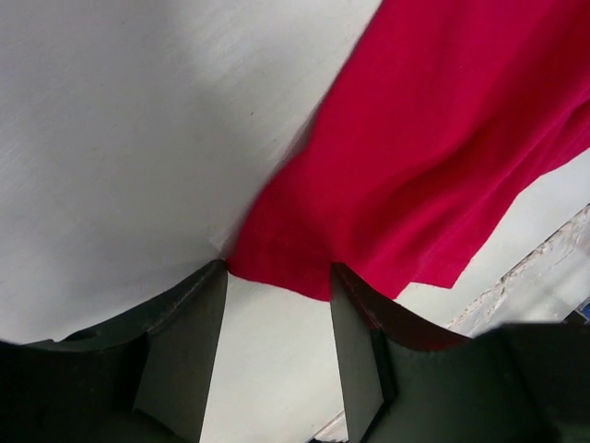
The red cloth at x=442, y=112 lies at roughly 14.1 cm from the camera.
